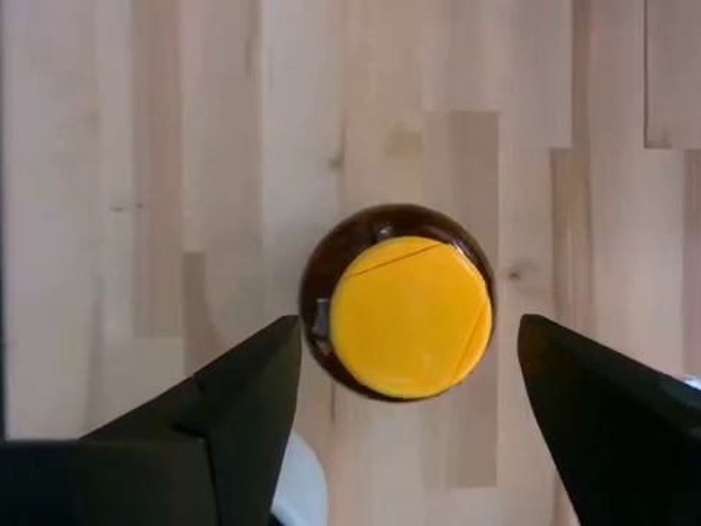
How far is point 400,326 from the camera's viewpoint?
134 millimetres

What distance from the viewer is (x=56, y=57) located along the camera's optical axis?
0.269 m

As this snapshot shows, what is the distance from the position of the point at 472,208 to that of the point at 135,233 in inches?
7.44

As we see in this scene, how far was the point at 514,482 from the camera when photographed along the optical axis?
0.891 feet

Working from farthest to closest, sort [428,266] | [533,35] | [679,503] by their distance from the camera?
[533,35] → [428,266] → [679,503]

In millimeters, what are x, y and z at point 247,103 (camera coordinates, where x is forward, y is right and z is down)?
(269, -57, -89)

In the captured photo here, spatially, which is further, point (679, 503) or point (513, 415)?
point (513, 415)

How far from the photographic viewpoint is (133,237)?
0.889 feet

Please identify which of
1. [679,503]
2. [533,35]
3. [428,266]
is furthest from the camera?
[533,35]

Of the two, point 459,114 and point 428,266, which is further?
point 459,114

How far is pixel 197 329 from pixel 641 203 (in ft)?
0.868

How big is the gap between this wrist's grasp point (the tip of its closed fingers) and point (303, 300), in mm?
66

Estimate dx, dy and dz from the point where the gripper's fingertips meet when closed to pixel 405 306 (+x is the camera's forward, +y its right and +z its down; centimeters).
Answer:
(2.6, -0.1, -0.6)

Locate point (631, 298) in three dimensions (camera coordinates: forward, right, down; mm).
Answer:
(269, 164, 21)

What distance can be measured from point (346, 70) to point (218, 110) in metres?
0.075

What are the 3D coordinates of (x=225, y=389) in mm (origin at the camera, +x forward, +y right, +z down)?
(71, -18, 19)

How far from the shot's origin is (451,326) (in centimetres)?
13.4

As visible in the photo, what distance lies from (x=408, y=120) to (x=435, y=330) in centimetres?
16.8

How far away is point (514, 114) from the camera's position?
0.880 ft

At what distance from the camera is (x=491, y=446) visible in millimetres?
272

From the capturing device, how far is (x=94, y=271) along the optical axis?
271 mm

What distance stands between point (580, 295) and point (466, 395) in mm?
88

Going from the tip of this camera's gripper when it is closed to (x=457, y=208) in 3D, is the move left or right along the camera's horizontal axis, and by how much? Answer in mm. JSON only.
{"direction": "right", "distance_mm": 45}

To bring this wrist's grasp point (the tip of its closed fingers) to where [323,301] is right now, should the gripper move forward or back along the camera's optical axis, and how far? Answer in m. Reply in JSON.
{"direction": "forward", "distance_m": 0.047}

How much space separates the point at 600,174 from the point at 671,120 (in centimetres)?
5.3

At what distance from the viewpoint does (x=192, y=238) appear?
0.271 meters
